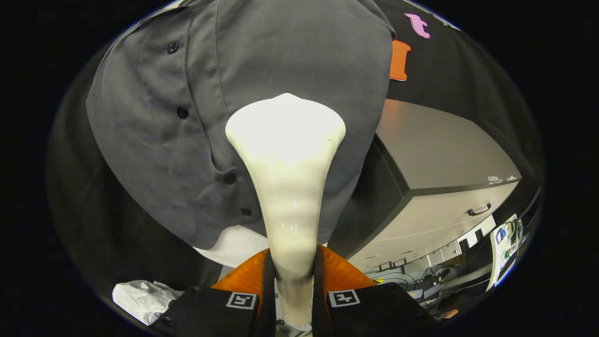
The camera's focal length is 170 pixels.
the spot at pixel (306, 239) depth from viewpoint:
115mm
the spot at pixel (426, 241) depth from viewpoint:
332mm
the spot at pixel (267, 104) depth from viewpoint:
139mm
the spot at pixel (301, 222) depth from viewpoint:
116mm
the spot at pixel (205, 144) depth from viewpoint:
170mm
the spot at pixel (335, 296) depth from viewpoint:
59mm
